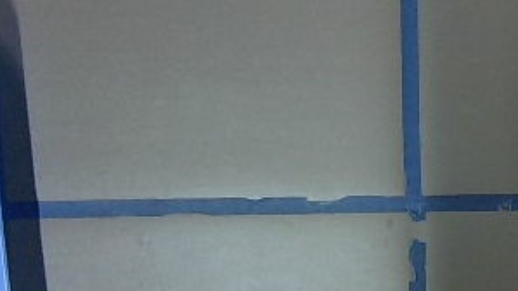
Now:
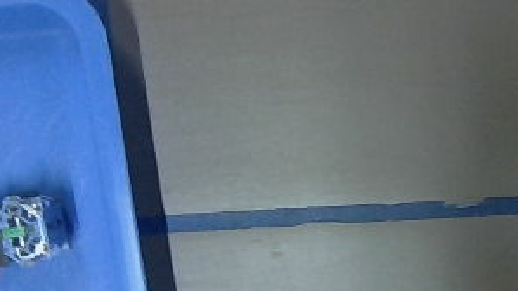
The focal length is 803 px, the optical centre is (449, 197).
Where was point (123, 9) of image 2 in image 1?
[5, 3]
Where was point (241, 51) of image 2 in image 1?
[115, 46]
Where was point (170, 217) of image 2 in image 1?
[42, 203]
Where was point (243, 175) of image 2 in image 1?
[113, 165]
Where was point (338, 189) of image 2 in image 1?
[204, 182]
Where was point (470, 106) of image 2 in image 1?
[332, 108]
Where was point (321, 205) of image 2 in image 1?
[187, 196]
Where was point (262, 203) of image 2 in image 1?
[130, 192]
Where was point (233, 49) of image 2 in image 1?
[107, 44]
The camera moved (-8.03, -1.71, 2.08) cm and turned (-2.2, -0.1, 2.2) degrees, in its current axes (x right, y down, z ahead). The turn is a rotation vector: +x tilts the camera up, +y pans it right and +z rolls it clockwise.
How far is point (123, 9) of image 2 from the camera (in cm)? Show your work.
Match in image 1: (5, 3)
Lens distortion: small
Without the rotation = (5, 3) rotated by (2.2, 0.1, -2.2) degrees = (-5, -12)
Shift in x = -5 - 123 = -128 px
Pixels from centre = -5 - 449 = -454 px
Depth = (focal length * move right - pixels from centre * move ahead) / shift = (803 * (-8.03) - (-454) * 2.08) / (-128) = (-6448.09 - (-944.32)) / (-128) = -5503.77 / (-128) = 43.0 cm
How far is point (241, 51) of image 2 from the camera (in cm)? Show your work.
Match in image 1: (115, 46)
Lens distortion: small
Without the rotation = (115, 46) rotated by (2.2, 0.1, -2.2) degrees = (108, 27)
Shift in x = 108 - 241 = -133 px
Pixels from centre = 108 - 449 = -341 px
Depth = (focal length * move right - pixels from centre * move ahead) / shift = (803 * (-8.03) - (-341) * 2.08) / (-133) = (-6448.09 - (-709.28)) / (-133) = -5738.81 / (-133) = 43.1 cm
